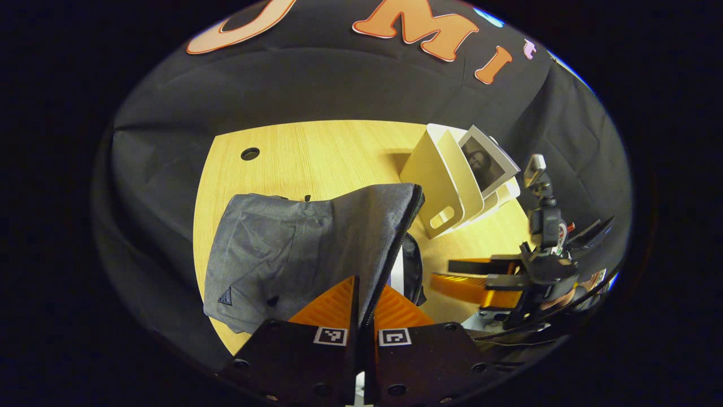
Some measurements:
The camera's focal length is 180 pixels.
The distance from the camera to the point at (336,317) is 0.082 m.
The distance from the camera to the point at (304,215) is 0.341 m.
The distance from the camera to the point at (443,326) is 0.061 m.
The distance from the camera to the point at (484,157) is 0.342 m.
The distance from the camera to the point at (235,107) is 0.371 m.
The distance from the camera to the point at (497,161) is 0.309 m.
